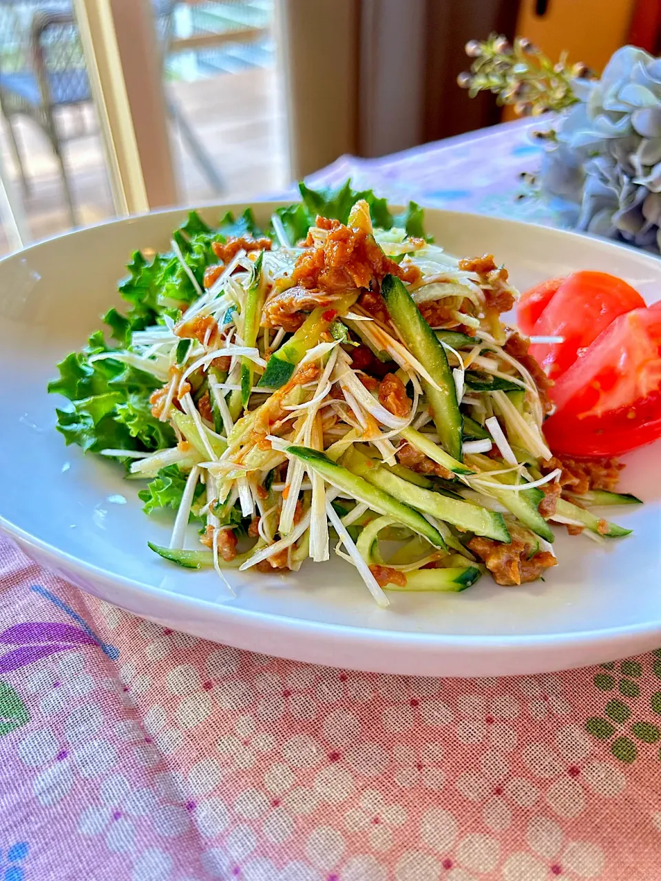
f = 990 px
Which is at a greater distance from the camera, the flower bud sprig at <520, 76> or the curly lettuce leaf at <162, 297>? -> That's the flower bud sprig.
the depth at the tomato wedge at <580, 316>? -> 29.4 centimeters from the camera.
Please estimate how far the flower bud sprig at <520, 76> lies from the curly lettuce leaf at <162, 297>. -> It's about 17.7 centimeters.
